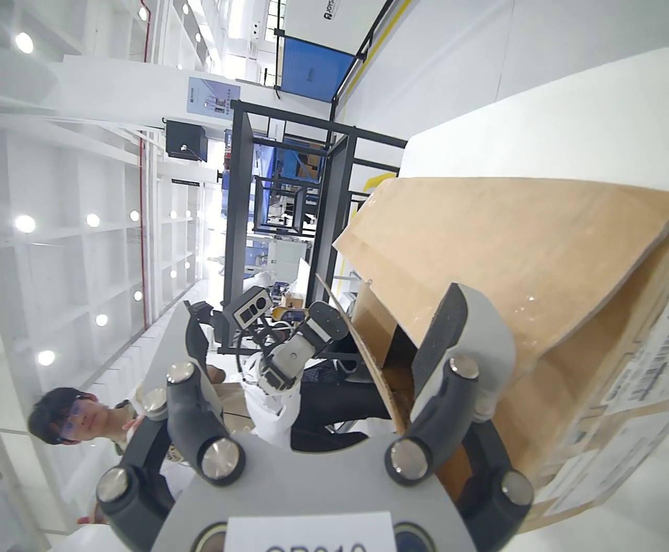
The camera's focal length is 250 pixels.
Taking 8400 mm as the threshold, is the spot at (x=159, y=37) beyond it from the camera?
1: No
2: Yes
1
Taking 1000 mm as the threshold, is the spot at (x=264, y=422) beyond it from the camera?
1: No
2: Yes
1
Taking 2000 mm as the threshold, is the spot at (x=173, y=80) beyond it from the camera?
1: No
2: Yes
2
